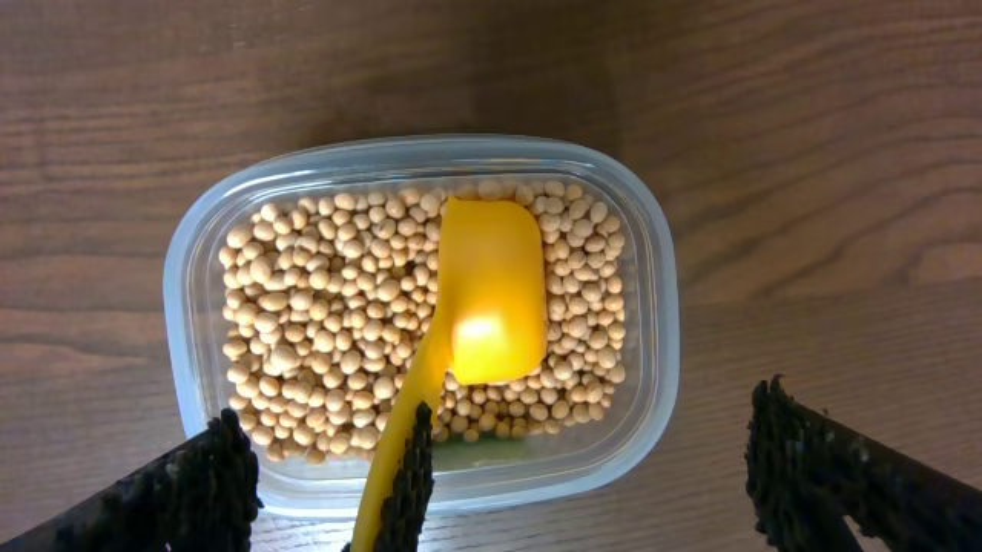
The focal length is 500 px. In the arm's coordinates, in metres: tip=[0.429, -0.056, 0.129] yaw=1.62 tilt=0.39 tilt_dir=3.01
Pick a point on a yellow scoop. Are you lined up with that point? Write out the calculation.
Yellow scoop: at (491, 292)
Where the gripper would land: (472, 375)
Offset right in the picture ~ 0.005 m
Offset up in the picture ~ 0.027 m
Picture right, in the arm's axes = (cos(yaw), sin(yaw)) = (cos(1.62), sin(1.62)) = (-0.049, 0.999)
Picture up, in the arm's axes = (-sin(yaw), cos(yaw)) = (-0.999, -0.049)
Move = offset right * picture right + offset up * picture up = 0.005 * (-0.049, 0.999) + 0.027 * (-0.999, -0.049) = (-0.027, 0.004) m
New position = tip + move = (0.429, -0.056) + (-0.027, 0.004) = (0.402, -0.052) m
Distance to move = sqrt((-0.027)**2 + 0.004**2) = 0.027 m
Lined up (within 0.02 m)? 0.027 >= 0.02, so no
